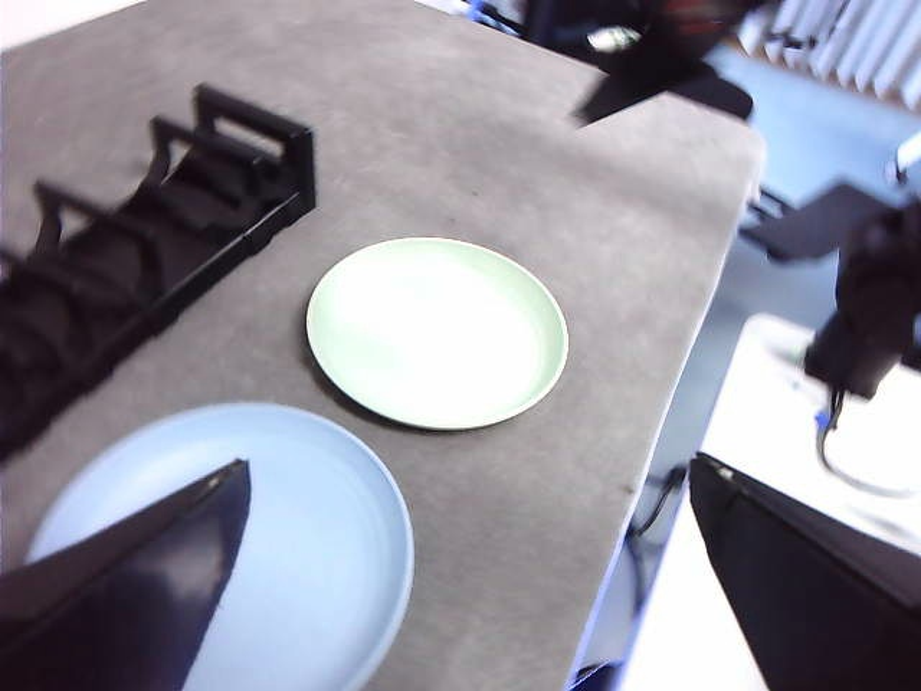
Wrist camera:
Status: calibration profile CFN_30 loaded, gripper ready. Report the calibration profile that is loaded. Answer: CFN_30
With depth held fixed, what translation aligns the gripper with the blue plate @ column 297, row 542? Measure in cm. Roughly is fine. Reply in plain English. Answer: To center the blue plate @ column 297, row 542 on the tool axis, the gripper moves 10 centimeters left and 17 centimeters down.
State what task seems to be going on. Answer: The gripper seems to be handling dishes, perhaps to place them in the rack.
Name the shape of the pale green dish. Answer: Round
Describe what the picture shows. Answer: A gripper's dark fingers frame a view of a grey-brown table holding a light blue plate, a pale green plate and a black slotted rack, with blurry equipment in the background.
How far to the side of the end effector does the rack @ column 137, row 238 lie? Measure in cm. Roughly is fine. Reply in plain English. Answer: Centering the tool tip on the rack @ column 137, row 238 calls for a sideways translation of 23 centimeters left.
